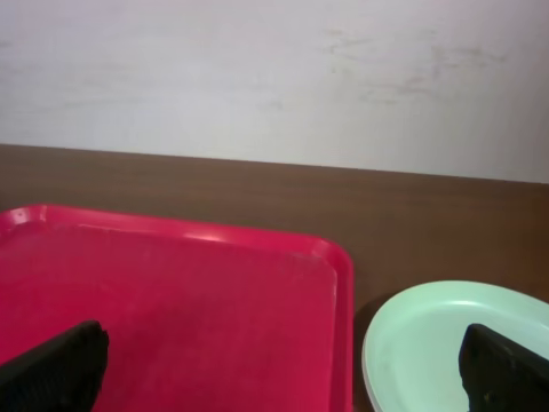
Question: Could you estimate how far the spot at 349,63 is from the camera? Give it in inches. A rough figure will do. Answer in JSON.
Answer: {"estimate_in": 21}

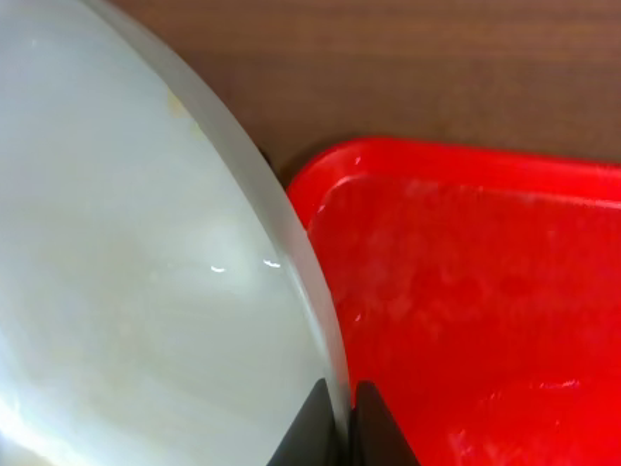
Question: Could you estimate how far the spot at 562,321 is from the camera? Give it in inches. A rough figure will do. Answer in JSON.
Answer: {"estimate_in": 8}

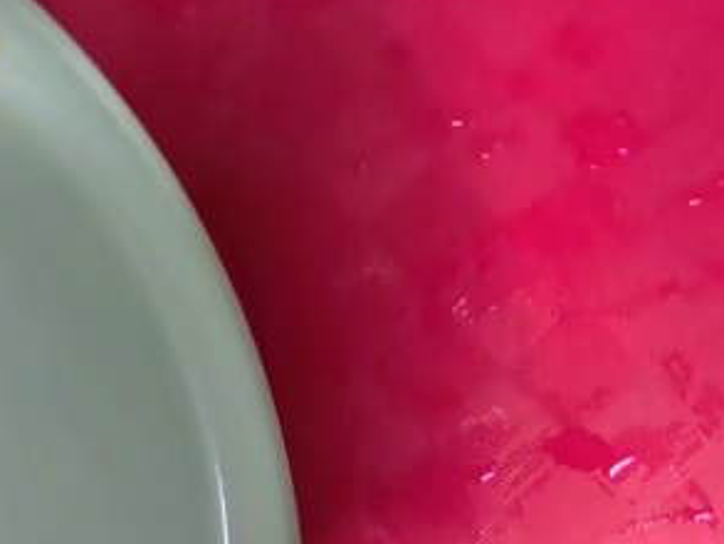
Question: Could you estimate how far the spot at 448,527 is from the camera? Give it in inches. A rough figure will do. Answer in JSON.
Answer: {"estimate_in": 4}

